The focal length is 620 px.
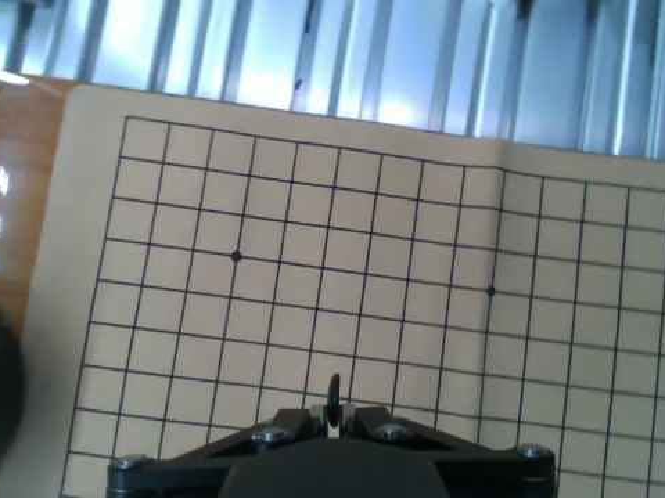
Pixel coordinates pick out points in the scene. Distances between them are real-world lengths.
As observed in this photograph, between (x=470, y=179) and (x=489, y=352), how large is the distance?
96mm

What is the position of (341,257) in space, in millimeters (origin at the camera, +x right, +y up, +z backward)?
(5, -5, -342)

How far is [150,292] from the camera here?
0.339 metres

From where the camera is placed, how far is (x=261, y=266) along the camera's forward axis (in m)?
0.341

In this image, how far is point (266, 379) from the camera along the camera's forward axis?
1.102 feet

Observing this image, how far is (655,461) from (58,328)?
1.071 ft

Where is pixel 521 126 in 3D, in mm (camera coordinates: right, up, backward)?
(108, 70, -356)

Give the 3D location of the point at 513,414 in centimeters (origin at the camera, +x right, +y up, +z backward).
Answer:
(9.7, -8.9, -33.6)

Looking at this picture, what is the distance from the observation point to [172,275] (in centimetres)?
34.0

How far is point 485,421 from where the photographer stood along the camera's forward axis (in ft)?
1.101

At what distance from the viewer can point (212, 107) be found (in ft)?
1.146

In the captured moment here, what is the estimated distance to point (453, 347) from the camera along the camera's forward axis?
33.8 cm

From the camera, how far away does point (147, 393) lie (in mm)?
334

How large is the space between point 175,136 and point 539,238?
0.210 meters

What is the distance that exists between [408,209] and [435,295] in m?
0.050

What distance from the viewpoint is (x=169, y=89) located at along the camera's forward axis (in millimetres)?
353

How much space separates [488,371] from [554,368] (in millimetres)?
36

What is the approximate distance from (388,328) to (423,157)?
0.097m
